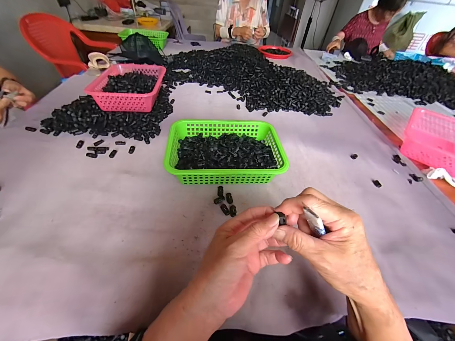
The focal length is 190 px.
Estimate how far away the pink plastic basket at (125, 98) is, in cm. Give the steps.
Opposite edges: (85, 88), (160, 90)
Actual size: about 28.5 cm
Size in the image = sqrt((160 - 85)^2 + (90 - 88)^2) = 75 px
Depth = focal length * actual size / size in the image = 190 * 28.5 / 75 = 72.2 cm
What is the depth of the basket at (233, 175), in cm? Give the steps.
Opposite edges: (163, 157), (287, 157)
Actual size: about 34.6 cm
Size in the image = 287 - 163 = 124 px
Depth = focal length * actual size / size in the image = 190 * 34.6 / 124 = 53.0 cm
